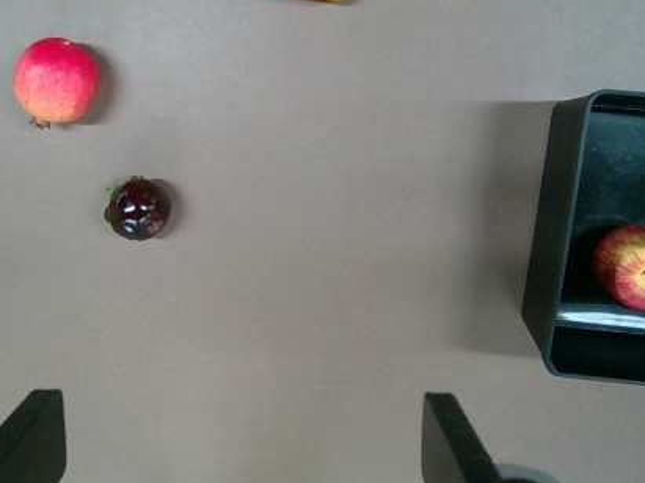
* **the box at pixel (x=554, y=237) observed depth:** 0.54 m
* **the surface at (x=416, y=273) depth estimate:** 0.62 m
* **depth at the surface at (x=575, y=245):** 0.61 m
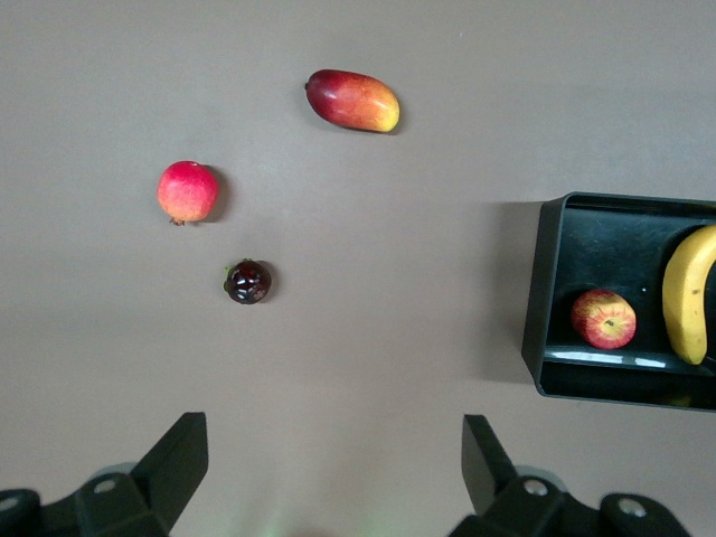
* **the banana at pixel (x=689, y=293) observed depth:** 0.54 m
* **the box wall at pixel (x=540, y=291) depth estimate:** 0.53 m
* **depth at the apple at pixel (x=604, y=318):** 0.53 m
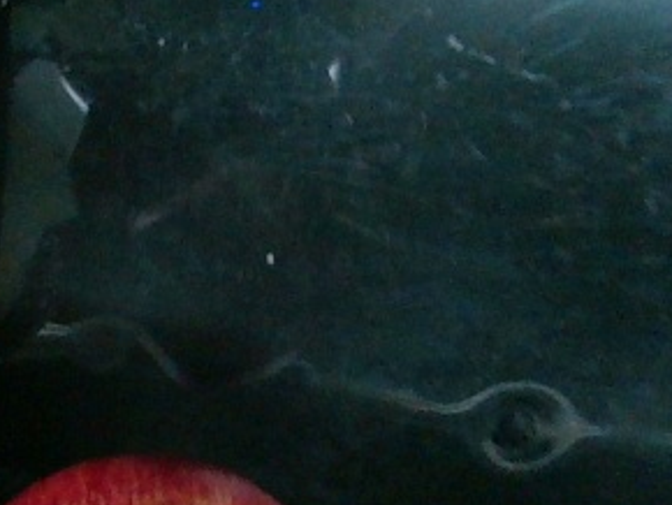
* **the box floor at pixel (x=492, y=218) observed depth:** 0.20 m
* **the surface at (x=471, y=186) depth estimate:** 0.19 m
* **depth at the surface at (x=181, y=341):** 0.20 m
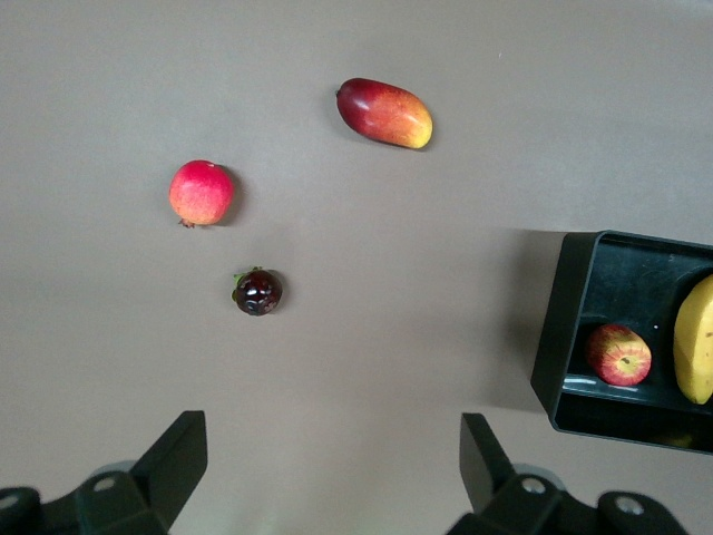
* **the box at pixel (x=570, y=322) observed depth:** 0.50 m
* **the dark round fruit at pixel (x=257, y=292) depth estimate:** 0.55 m
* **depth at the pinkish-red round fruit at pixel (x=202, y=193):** 0.51 m
